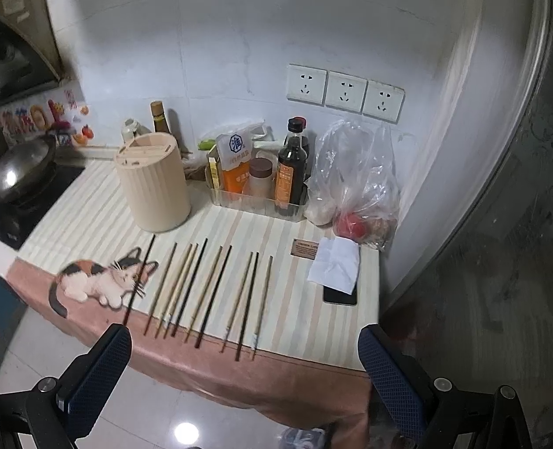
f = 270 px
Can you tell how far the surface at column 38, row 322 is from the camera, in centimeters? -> Estimated at 107 cm.
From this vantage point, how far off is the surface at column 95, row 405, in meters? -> The depth is 0.06 m.
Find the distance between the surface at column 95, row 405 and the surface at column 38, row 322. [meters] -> Approximately 1.76 m.
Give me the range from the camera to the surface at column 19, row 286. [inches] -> It's roughly 19 in from the lens.
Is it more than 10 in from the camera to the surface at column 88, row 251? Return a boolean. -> True
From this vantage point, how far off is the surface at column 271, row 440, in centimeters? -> Looks like 90 cm.
